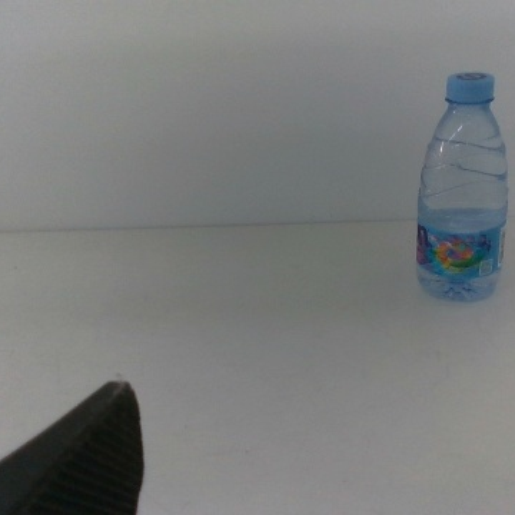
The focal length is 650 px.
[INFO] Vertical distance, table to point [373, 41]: 17.5 centimetres
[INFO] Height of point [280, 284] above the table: 0.0 centimetres
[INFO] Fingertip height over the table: 17.9 centimetres
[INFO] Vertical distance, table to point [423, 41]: 17.3 centimetres
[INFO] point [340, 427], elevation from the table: 0.0 centimetres
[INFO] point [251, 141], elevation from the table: 8.6 centimetres
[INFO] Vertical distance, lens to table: 26.1 centimetres
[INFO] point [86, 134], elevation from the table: 9.8 centimetres
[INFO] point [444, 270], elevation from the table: 3.2 centimetres
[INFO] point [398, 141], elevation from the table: 8.3 centimetres
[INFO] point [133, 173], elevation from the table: 5.6 centimetres
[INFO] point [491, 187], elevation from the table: 9.6 centimetres
